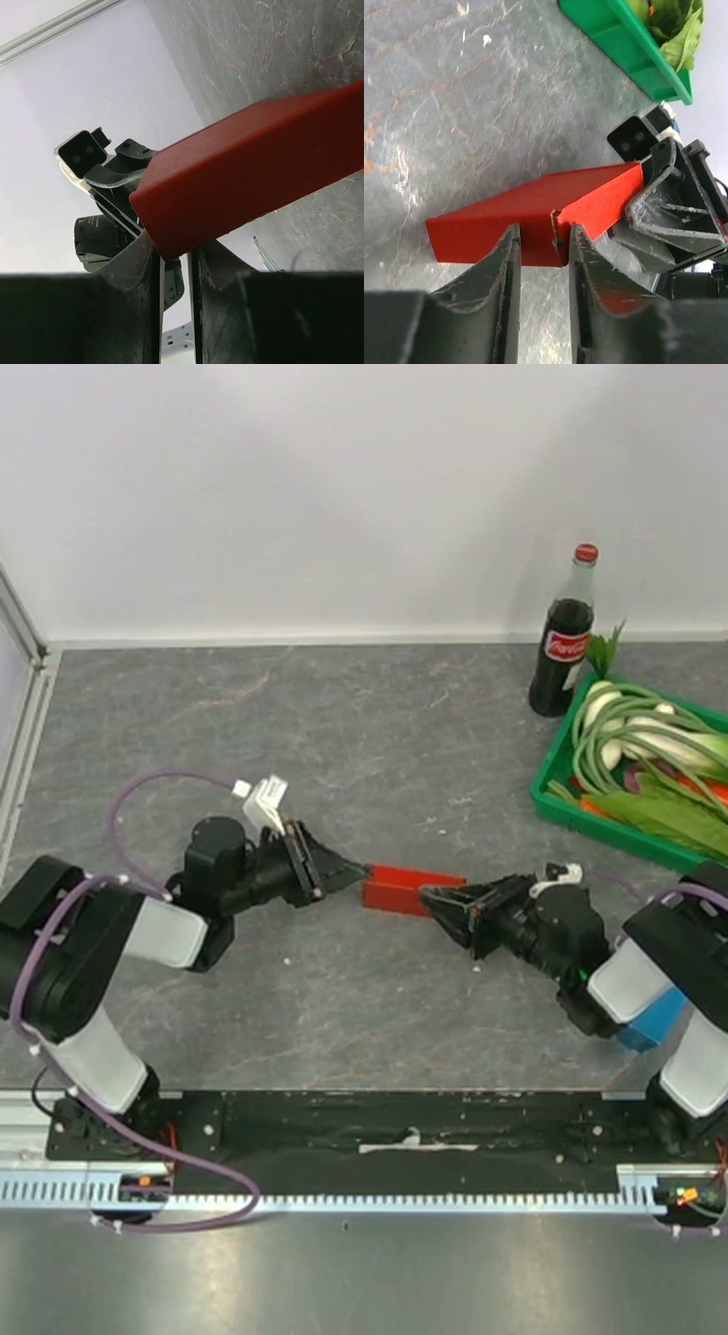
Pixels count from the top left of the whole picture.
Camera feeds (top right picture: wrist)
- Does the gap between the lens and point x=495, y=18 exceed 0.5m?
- No
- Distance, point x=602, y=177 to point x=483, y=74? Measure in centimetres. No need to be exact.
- Around 11cm
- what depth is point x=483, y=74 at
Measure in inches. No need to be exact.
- Around 9in
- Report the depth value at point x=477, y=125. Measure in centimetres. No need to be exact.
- Around 22cm
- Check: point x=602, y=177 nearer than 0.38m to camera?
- Yes
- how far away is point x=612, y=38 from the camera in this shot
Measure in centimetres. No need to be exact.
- Around 38cm
